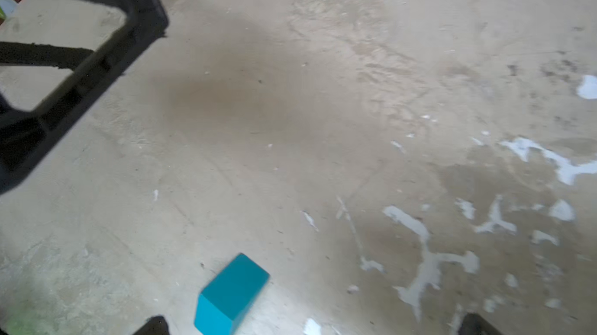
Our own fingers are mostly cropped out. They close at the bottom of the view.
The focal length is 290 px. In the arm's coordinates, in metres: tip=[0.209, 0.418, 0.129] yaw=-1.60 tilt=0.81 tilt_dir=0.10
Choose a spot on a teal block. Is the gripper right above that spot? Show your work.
Teal block: pixel (231, 299)
Going straight down, the gripper lands at: (333, 301)
Gap right in the image ~ -0.067 m
Gap up in the image ~ 0.003 m
Image right, in the arm's axes = (cos(yaw), sin(yaw)) = (cos(-1.60), sin(-1.60)) = (-0.029, -1.000)
Image up, in the arm's axes = (-sin(yaw), cos(yaw)) = (1.000, -0.029)
Move = gap right * image right + gap up * image up = -0.067 * (-0.029, -1.000) + 0.003 * (1.000, -0.029) = (0.005, 0.067) m
New position = tip + move = (0.209, 0.418) + (0.005, 0.067) = (0.214, 0.485) m
Distance to move = sqrt(0.005**2 + 0.067**2) = 0.067 m
Lined up (within 0.02 m)? 0.067 >= 0.02, so no
